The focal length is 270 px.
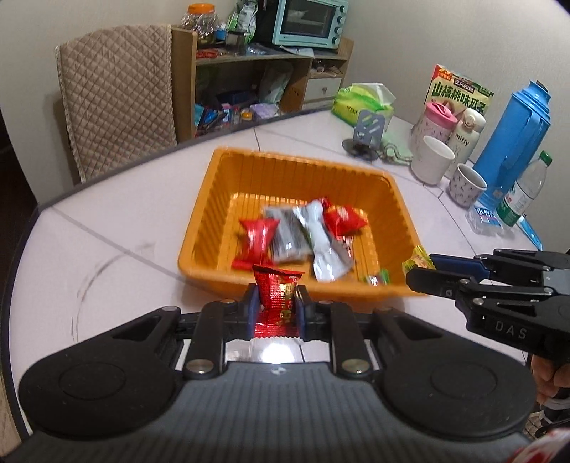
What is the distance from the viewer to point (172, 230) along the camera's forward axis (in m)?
0.34

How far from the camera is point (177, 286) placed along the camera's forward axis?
287 millimetres

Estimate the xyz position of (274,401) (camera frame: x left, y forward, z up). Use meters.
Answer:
(0.001, 0.049, -0.038)

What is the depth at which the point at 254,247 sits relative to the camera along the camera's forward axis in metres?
0.30

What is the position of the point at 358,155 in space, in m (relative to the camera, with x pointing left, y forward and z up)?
(-0.175, 0.549, 0.153)

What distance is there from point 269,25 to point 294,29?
0.13m

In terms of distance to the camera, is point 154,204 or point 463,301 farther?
point 154,204

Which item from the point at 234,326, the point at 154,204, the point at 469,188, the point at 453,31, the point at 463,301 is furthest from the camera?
the point at 453,31

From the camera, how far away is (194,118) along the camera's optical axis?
37.71 inches

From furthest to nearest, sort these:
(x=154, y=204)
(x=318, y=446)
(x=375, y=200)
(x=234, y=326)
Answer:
(x=375, y=200), (x=154, y=204), (x=234, y=326), (x=318, y=446)

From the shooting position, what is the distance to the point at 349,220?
36.2cm

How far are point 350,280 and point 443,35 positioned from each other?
1224 millimetres

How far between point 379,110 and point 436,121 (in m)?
0.15

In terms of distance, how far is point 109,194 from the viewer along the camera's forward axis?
359mm

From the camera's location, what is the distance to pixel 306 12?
37.30 inches

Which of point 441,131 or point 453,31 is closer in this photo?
point 441,131

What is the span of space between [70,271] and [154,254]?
4.97 inches

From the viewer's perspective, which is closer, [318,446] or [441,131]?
[318,446]

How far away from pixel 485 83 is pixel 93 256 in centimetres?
142.5

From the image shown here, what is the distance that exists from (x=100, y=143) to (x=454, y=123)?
1.13 m

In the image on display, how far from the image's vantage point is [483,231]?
0.45 metres

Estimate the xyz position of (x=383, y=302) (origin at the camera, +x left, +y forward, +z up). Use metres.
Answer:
(-0.136, 0.316, -0.100)

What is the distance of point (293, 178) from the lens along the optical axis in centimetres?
38.9
